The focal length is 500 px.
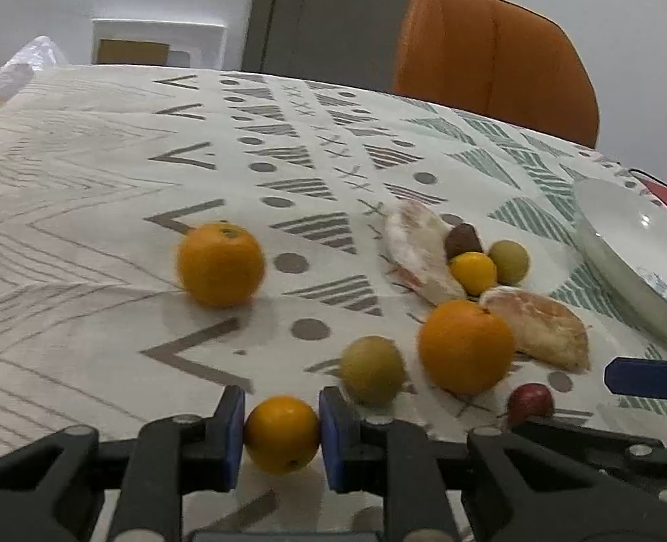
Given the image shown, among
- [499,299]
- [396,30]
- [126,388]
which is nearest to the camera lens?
[126,388]

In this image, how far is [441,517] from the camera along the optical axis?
0.219ft

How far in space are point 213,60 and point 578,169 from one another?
1393mm

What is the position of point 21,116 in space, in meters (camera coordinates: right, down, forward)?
(-0.247, -0.127, 0.326)

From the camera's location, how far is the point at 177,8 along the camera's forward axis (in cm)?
144.2

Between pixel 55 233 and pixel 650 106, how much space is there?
4.322ft

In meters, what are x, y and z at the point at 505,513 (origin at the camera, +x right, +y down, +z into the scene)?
(0.029, 0.039, 0.070)

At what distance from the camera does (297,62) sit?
1.65 meters

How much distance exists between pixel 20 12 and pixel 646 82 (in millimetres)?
1937

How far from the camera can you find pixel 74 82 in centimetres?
40.2

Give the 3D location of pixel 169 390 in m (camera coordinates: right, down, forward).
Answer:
(-0.061, 0.045, 0.175)

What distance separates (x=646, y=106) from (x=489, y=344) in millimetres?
1216

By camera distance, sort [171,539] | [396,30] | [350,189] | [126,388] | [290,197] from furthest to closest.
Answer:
[396,30], [350,189], [290,197], [126,388], [171,539]

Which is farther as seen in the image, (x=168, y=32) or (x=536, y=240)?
(x=168, y=32)

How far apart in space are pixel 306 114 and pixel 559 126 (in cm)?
65.3

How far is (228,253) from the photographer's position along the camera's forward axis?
206 millimetres

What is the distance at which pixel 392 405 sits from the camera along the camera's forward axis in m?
0.20

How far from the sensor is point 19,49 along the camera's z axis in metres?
1.36

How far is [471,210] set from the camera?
356 millimetres

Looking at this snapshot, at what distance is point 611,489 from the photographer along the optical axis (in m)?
0.07

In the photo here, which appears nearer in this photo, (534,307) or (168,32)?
(534,307)

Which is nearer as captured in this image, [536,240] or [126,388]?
[126,388]

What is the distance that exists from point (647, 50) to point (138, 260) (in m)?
1.34
